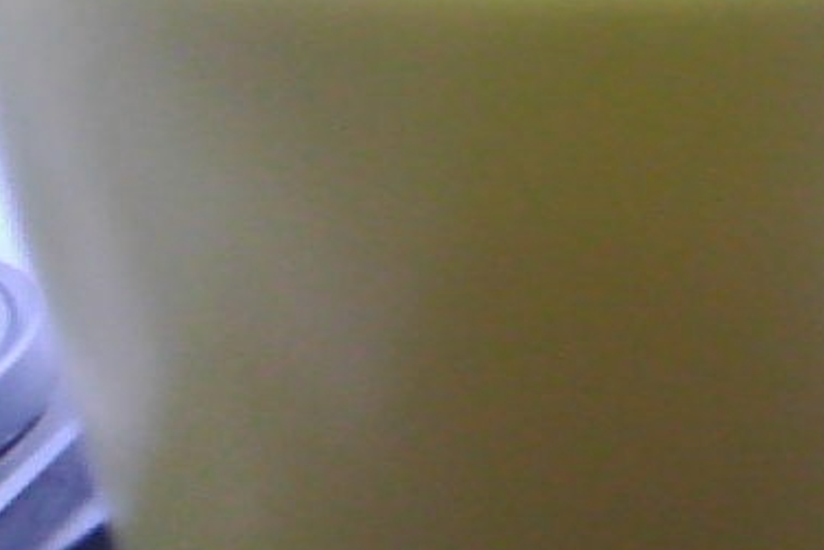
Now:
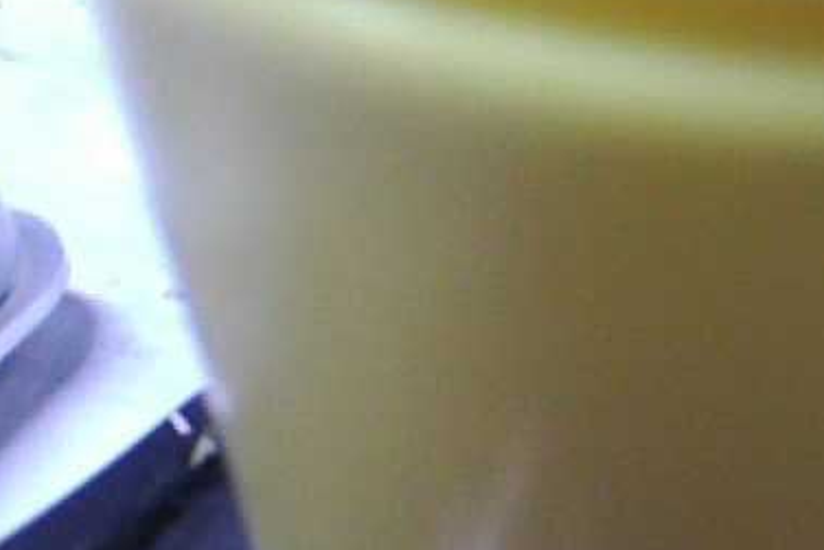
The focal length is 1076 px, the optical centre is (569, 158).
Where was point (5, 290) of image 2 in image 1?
[40, 411]
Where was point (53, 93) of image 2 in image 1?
hidden
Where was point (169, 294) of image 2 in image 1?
hidden
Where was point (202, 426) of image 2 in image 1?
on the gripper
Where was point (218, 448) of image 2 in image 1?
on the gripper
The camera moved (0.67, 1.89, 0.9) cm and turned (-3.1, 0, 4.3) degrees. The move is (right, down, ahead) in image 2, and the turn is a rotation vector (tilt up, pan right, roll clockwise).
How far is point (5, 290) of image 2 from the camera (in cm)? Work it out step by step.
Match in image 1: (40, 411)
Lens distortion: small
With the camera's turn undone = (40, 411) rotated by (3.1, 0, -4.3) degrees = (64, 389)
Parallax in y = 389 - 290 = 99 px
Pixels from centre = 389 - 158 = 231 px
Depth = (focal length · move down - pixels from centre · move ahead) / parallax = (1076 · 1.89 - 231 · 0.9) / 99 = (2033.64 - 207.9) / 99 = 1825.74 / 99 = 18.4 cm
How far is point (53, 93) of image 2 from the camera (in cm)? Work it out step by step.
Match in image 1: hidden, so can't triangulate
Depth by eye ≈ 28.4 cm
